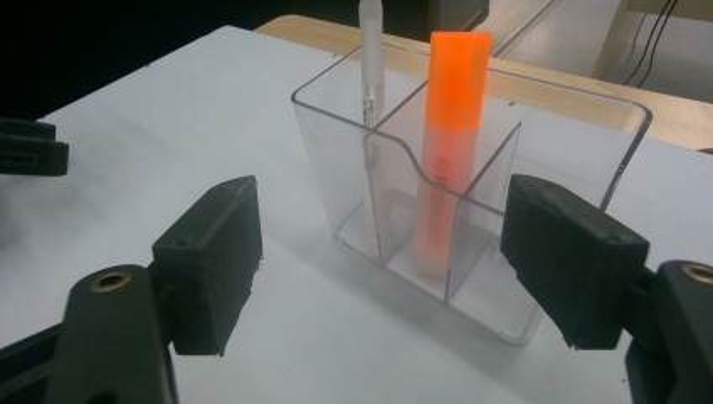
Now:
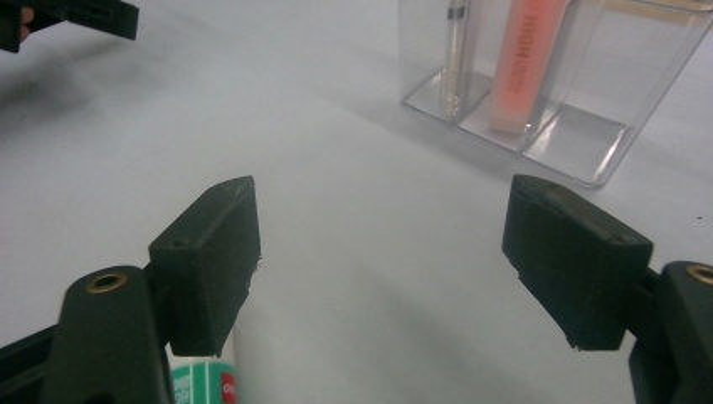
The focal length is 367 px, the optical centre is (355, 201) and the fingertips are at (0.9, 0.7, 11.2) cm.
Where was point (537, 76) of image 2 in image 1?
[451, 232]
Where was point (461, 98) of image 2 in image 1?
[386, 241]
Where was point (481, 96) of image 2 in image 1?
[406, 235]
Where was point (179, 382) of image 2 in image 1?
out of view
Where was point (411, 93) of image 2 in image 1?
[343, 223]
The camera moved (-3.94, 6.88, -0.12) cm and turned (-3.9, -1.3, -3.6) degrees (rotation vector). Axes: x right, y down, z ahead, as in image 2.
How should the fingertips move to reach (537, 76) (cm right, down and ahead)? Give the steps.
Match in image 1: (451, 232)
Lens distortion: small
Corrected for the turn = (451, 232) rotated by (3.9, 1.3, 3.6) degrees = (458, 213)
Parallax in y = 213 - 76 = 137 px
Pixels from centre = 213 - 201 = 12 px
Depth = (focal length * move down - pixels from centre * move ahead) / parallax = (367 * 6.88 - 12 * (-0.12)) / 137 = (2524.96 - (-1.44)) / 137 = 2526.4 / 137 = 18.4 cm
Right of the camera = (x - centre x) * depth / focal length = (537 - 355) * 18.4 / 367 = 9.1 cm
Down from the camera = (y - centre y) * depth / focal length = (76 - 201) * 18.4 / 367 = -6.3 cm
From the fingertips = (right, down, depth) - fingertips = (9.1, -6.3, 18.4) - (0.9, 0.7, 11.2) = (8.2, -7.0, 7.2) cm
Between the fingers? no
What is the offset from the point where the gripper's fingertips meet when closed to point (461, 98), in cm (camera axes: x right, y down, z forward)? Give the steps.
Match in image 1: (386, 241)
Lens distortion: small
Corrected for the turn = (386, 241) rotated by (3.9, 1.3, 3.6) degrees = (392, 218)
Parallax in y = 218 - 98 = 120 px
Pixels from centre = 218 - 201 = 17 px
Depth = (focal length * move down - pixels from centre * move ahead) / parallax = (367 * 6.88 - 17 * (-0.12)) / 120 = (2524.96 - (-2.04)) / 120 = 2527 / 120 = 21.1 cm
Right of the camera = (x - centre x) * depth / focal length = (461 - 355) * 21.1 / 367 = 6.1 cm
Down from the camera = (y - centre y) * depth / focal length = (98 - 201) * 21.1 / 367 = -5.9 cm
From the fingertips = (right, down, depth) - fingertips = (6.1, -5.9, 21.1) - (0.9, 0.7, 11.2) = (5.2, -6.6, 9.9) cm
Between the fingers? no
